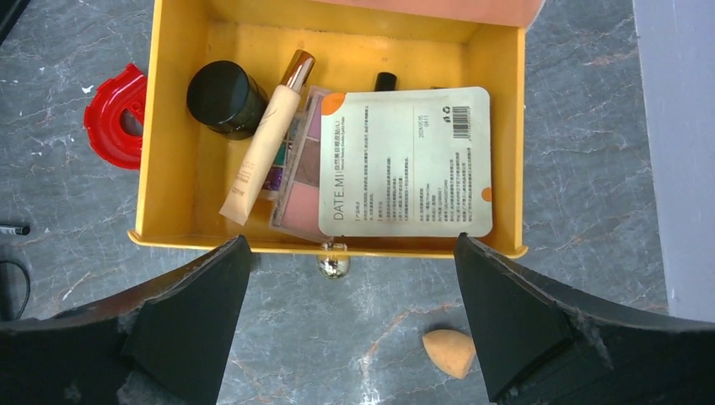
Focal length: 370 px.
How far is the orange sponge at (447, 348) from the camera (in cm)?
33.5
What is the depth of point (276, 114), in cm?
24.5
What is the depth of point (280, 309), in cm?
35.6
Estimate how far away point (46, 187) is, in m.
0.345
